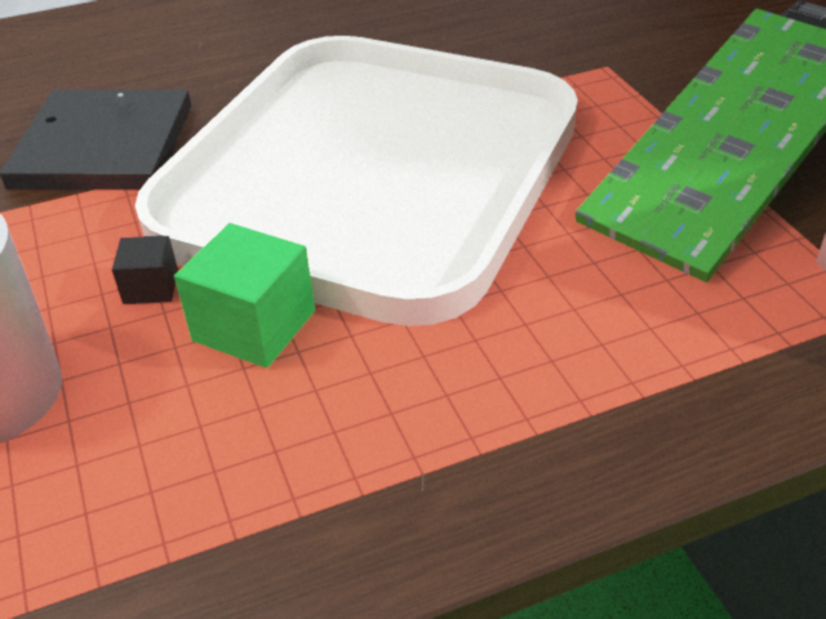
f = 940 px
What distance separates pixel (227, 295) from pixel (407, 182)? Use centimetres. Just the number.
20.1

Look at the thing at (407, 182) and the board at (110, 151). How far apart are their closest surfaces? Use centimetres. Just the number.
1.0

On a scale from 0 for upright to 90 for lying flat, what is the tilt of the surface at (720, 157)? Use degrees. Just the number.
76

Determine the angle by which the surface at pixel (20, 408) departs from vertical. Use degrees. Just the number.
3

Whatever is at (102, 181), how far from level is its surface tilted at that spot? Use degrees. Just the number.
90

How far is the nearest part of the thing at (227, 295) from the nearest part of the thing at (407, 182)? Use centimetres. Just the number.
0.4

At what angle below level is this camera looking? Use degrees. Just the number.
43

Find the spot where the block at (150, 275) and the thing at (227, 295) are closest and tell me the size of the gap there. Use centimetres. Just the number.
3.2

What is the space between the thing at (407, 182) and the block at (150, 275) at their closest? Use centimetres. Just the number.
0.5

